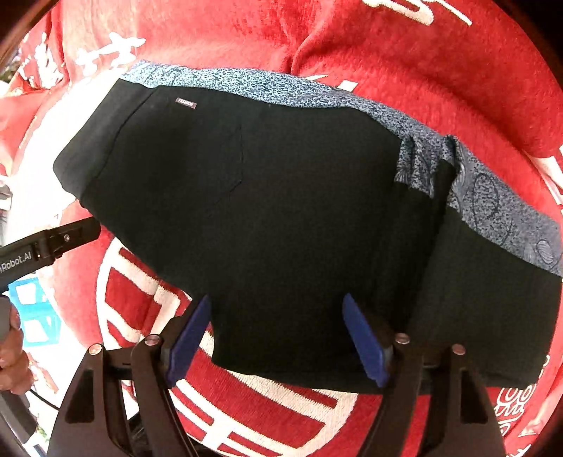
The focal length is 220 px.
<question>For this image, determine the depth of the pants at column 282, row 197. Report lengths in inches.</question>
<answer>around 5.3 inches</answer>
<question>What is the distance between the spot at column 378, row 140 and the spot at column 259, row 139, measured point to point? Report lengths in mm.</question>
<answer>around 90 millimeters</answer>
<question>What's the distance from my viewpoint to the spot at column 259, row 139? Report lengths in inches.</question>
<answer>around 6.0 inches</answer>
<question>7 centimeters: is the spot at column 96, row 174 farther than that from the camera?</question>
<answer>yep</answer>
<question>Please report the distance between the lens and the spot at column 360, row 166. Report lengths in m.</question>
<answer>around 0.133 meters</answer>
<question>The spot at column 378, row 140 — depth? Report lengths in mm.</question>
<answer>around 136 millimeters</answer>
